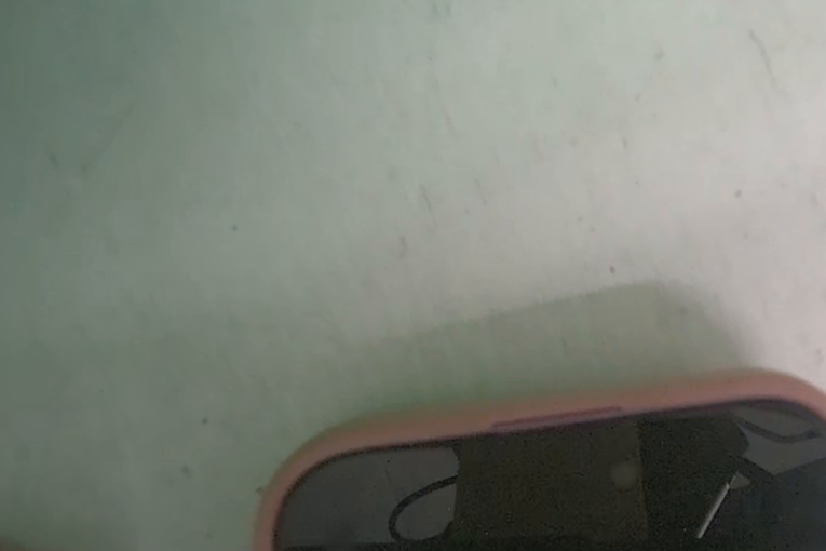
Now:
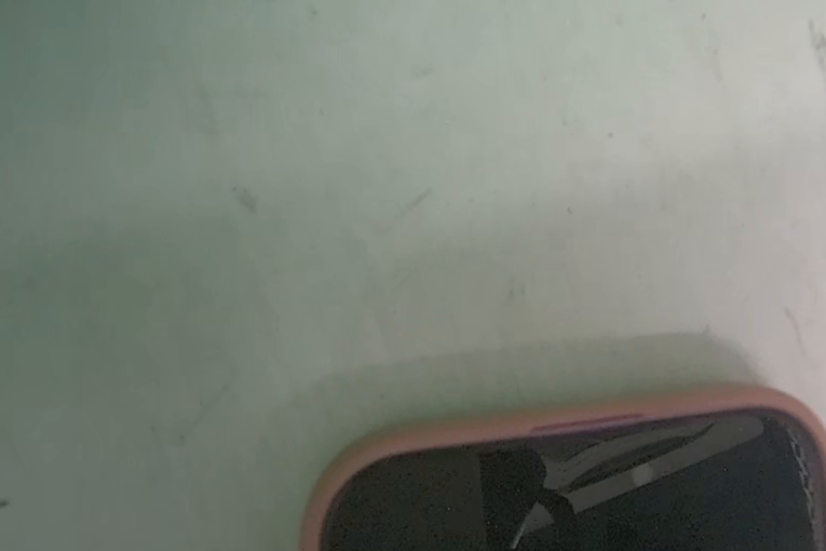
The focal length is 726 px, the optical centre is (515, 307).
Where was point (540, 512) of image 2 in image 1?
moved
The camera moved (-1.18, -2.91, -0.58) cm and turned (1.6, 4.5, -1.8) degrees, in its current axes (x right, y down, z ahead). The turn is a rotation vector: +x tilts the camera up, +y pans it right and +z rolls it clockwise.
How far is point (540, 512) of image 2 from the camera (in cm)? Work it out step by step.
Match in image 1: it moved, so can't triangulate
Depth by eye ≈ 10.1 cm
